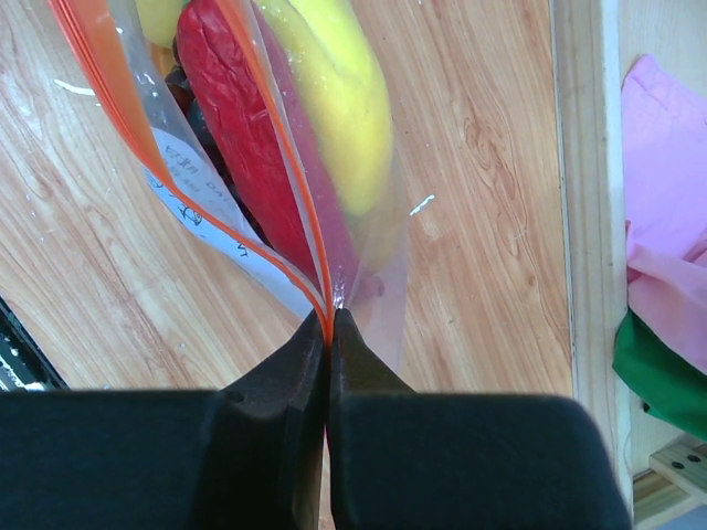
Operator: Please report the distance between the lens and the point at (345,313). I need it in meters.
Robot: 0.137 meters
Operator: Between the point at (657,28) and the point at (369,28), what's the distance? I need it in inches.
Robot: 10.9 inches
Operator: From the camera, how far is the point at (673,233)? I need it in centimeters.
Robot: 42.4 centimeters
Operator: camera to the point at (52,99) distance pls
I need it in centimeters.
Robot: 26.5 centimeters
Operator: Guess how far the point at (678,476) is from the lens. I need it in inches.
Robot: 18.0 inches
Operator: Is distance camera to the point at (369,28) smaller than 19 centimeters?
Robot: no
